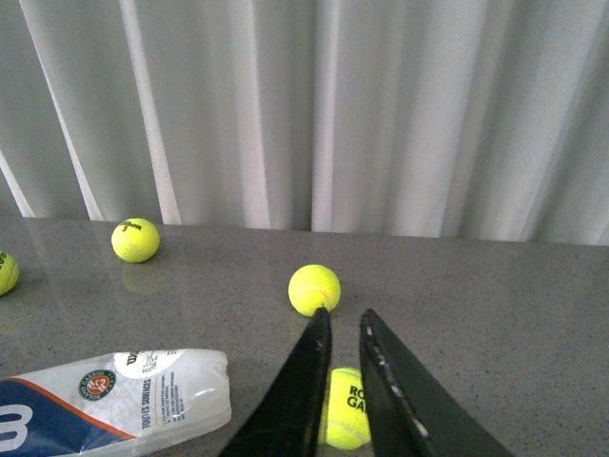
Q1. Range to pixel column 266, row 156 (cm)?
A1. 61.5 cm

Q2. How far into the scene is pixel column 547, row 82, counting from the camera (cm)?
A2. 53.4 cm

Q3. Does pixel column 310, row 38 or pixel column 192, row 201 sit farther from the camera?
A3. pixel column 192, row 201

Q4. Kindly provide the distance between pixel column 266, row 156 and pixel column 310, row 38. [cm]
A4. 18.6 cm

Q5. what is distance of pixel column 59, row 46 to the camera
[cm]
A5. 53.9 cm

Q6. How far does pixel column 192, row 201 sit from pixel column 547, row 82 (cm)?
A6. 59.0 cm

Q7. Measure the straight-line distance from pixel column 59, row 46 to pixel column 84, row 85. [cm]
A7. 5.8 cm

Q8. Work out how far pixel column 84, row 85 is from the camera's viewpoint. [cm]
A8. 57.9 cm

